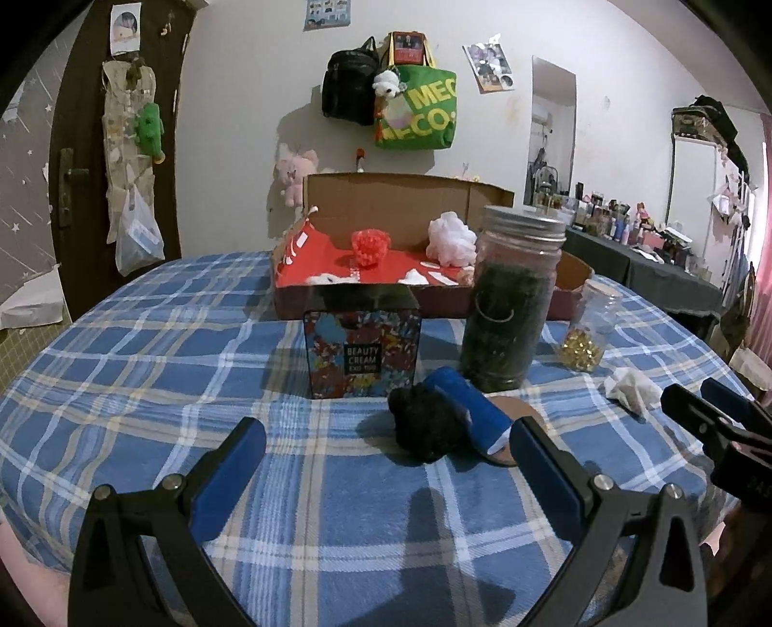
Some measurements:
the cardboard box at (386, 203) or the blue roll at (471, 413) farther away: cardboard box
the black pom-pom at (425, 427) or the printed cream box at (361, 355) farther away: printed cream box
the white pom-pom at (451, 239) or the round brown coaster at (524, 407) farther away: white pom-pom
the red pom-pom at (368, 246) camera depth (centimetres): 40.3
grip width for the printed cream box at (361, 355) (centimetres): 6.7
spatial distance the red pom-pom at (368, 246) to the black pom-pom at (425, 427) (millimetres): 315
